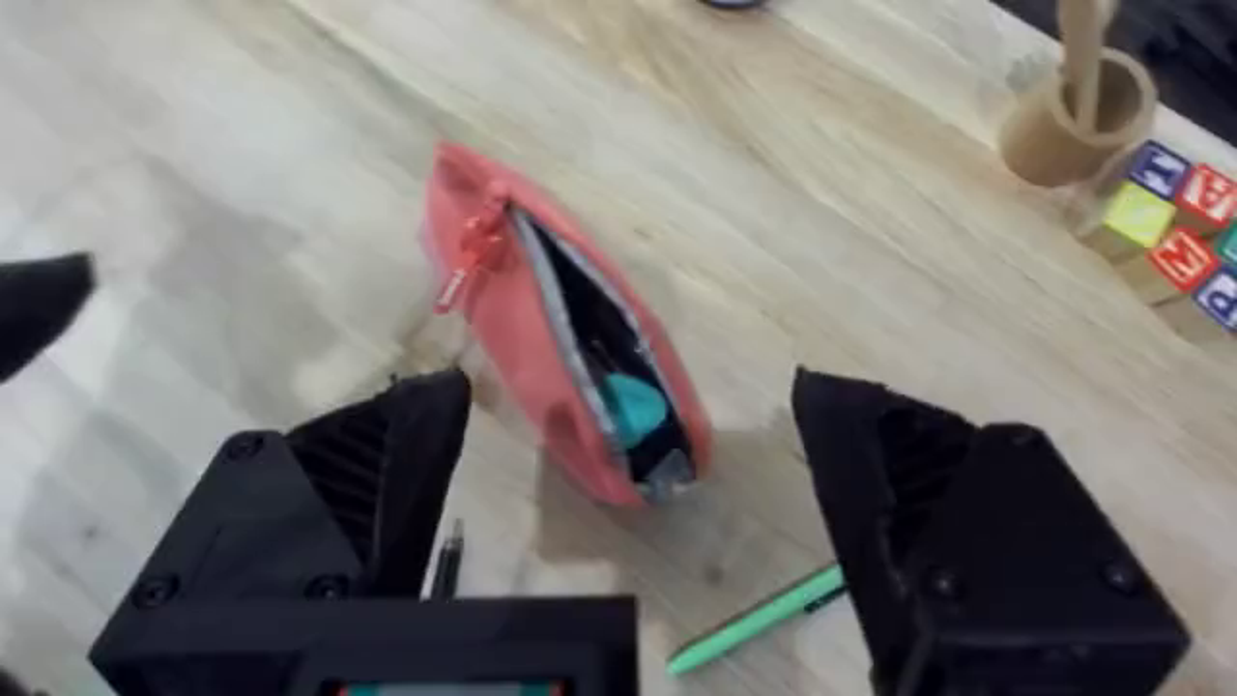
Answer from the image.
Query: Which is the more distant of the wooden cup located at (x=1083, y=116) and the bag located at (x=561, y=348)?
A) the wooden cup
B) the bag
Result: A
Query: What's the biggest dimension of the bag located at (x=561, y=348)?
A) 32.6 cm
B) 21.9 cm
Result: B
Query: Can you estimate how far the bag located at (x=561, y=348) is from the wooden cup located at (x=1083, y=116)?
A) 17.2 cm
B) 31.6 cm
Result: B
